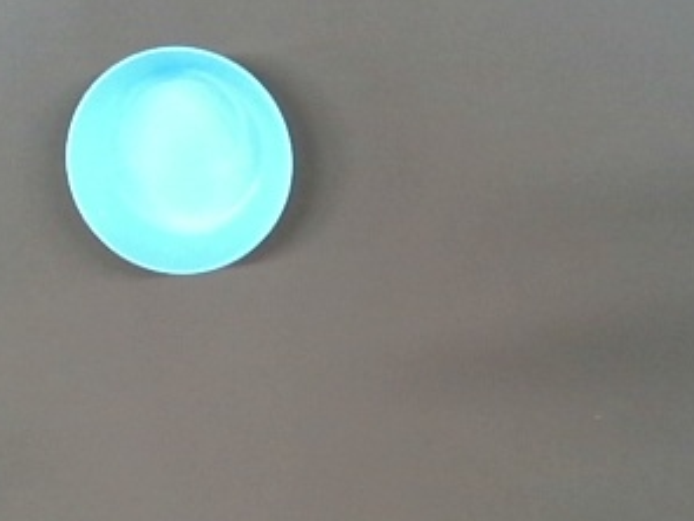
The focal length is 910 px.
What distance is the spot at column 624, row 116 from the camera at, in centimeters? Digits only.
53.5
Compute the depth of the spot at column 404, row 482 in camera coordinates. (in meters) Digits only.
0.582
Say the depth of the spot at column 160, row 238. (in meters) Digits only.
0.514
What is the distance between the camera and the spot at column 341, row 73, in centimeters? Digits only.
51.8
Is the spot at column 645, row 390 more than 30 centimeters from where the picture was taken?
yes
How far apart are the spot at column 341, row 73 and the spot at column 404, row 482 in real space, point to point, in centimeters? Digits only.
25.9
